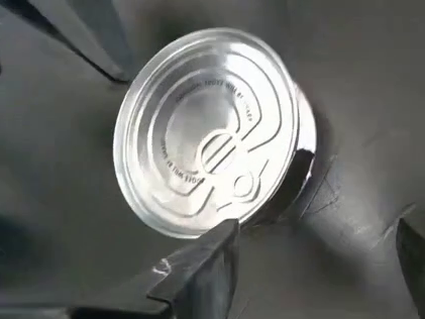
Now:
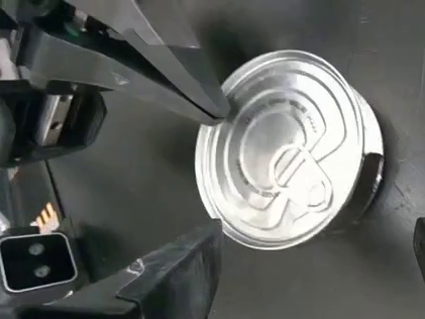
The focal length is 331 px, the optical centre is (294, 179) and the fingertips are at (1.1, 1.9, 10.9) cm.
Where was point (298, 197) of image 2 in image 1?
[223, 185]
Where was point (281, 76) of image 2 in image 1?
[220, 56]
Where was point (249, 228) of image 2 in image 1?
[168, 214]
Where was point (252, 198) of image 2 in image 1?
[175, 182]
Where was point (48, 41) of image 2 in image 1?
out of view
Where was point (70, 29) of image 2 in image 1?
out of view
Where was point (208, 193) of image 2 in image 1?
[126, 172]
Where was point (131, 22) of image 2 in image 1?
out of view
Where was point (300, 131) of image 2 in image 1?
[234, 117]
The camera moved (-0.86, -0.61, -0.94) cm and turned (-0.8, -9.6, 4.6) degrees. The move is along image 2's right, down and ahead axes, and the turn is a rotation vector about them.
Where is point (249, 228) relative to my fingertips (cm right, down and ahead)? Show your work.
Match in image 1: (168, 214)
Lens distortion: small, but the shift is too small to rely on once the turn is undone
Estimated depth ≈ 14.5 cm
Right of the camera = (x - centre x) × depth / focal length = (249 - 294) × 14.5 / 331 = -2.0 cm
Down from the camera = (y - centre y) × depth / focal length = (228 - 179) × 14.5 / 331 = 2.1 cm
Offset = (right, down, depth) - fingertips = (-2.0, 2.1, 14.5) - (1.1, 1.9, 10.9) = (-3.1, 0.2, 3.6) cm
Would the fingertips close on that exact spot? no
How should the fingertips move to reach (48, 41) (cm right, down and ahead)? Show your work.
Match in image 1: out of view, so can't triangulate
Estimated depth ≈ 13.5 cm
Right of the camera ≈ -10.2 cm
Down from the camera ≈ -5.7 cm
Offset = (right, down, depth) - fingertips = (-10.2, -5.7, 13.5) - (1.1, 1.9, 10.9) = (-11.3, -7.6, 2.6) cm
Would the fingertips close on that exact spot? no
